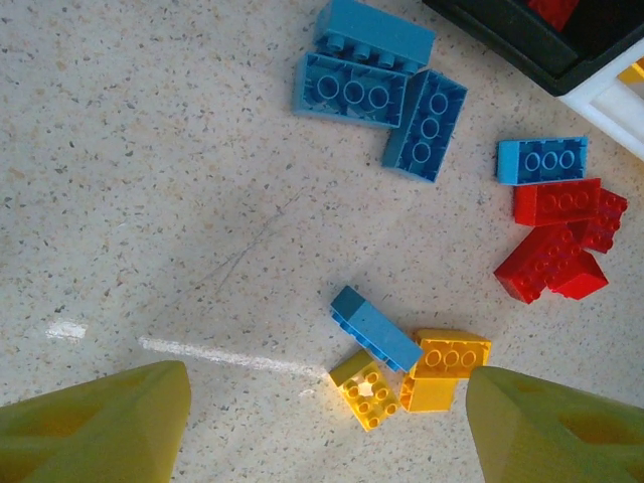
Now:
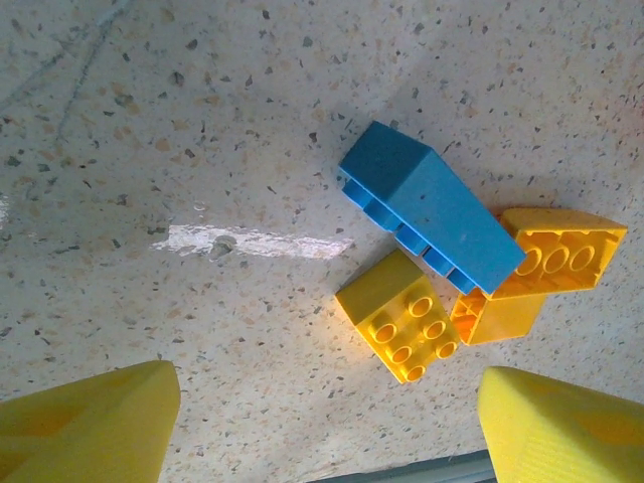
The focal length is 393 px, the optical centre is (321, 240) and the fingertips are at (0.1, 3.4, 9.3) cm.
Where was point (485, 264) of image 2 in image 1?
[400, 354]
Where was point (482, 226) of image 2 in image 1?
[394, 334]
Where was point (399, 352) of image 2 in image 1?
[362, 406]
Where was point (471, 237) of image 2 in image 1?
[390, 339]
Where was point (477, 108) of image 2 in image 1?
[398, 279]
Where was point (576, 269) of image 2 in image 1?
[466, 365]
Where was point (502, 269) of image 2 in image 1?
[409, 357]
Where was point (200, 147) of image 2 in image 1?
[270, 295]
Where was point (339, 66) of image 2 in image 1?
[330, 263]
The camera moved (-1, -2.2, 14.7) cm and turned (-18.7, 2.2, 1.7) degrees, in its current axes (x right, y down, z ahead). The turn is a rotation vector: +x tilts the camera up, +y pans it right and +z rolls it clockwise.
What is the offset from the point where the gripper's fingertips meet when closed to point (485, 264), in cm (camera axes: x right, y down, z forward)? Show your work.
Same point in image 1: (400, 354)
Lens distortion: small
Without the rotation = (400, 354) rotated by (18.7, -2.2, -1.7) degrees = (383, 220)
Parallax in x = 383 - 485 = -102 px
Pixels from centre = 383 - 321 = 62 px
Depth = (focal length · move right - pixels from centre · move ahead) / parallax = (393 · (-1) - 62 · 14.7) / (-102) = (-393 - 911.4) / (-102) = -1304.4 / (-102) = 12.8 cm
Right of the camera = (x - centre x) · depth / focal length = (485 - 321) · 12.8 / 393 = 5.3 cm
Down from the camera = (y - centre y) · depth / focal length = (264 - 240) · 12.8 / 393 = 0.8 cm
Offset = (right, down, depth) - fingertips = (5.3, 0.8, 12.8) - (0.1, 3.4, 9.3) = (5.2, -2.6, 3.5) cm
Would the fingertips close on that exact spot? no
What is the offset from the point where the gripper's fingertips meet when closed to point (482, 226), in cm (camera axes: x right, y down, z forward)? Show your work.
Same point in image 1: (394, 334)
Lens distortion: small
Without the rotation = (394, 334) rotated by (18.7, -2.2, -1.7) degrees = (378, 202)
Parallax in x = 378 - 482 = -104 px
Pixels from centre = 378 - 321 = 57 px
Depth = (focal length · move right - pixels from centre · move ahead) / parallax = (393 · (-1) - 57 · 14.7) / (-104) = (-393 - 837.9) / (-104) = -1230.9 / (-104) = 11.8 cm
Right of the camera = (x - centre x) · depth / focal length = (482 - 321) · 11.8 / 393 = 4.8 cm
Down from the camera = (y - centre y) · depth / focal length = (226 - 240) · 11.8 / 393 = -0.4 cm
Offset = (right, down, depth) - fingertips = (4.8, -0.4, 11.8) - (0.1, 3.4, 9.3) = (4.7, -3.8, 2.5) cm
Would the fingertips close on that exact spot? no
